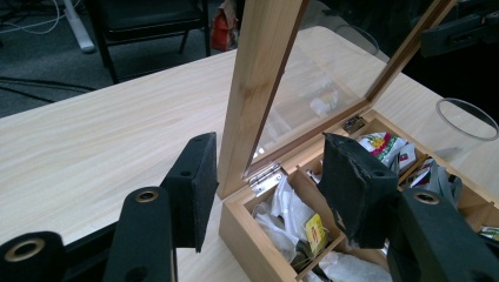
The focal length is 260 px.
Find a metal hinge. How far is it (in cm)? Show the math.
Pixel: (267, 178)
Endpoints: (261, 170), (271, 186)
Size in pixels = √((271 − 261)² + (186 − 170)²) = 19 px
Physical size ≈ 1.7 cm
Distance from the camera = focal length × physical size ÷ size in pixels = 260 × 1.7 ÷ 19 = 23.3 cm
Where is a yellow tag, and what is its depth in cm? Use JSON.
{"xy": [315, 234], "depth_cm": 22.0}
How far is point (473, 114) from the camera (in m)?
0.321
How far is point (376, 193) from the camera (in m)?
0.073
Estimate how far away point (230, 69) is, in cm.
46.0
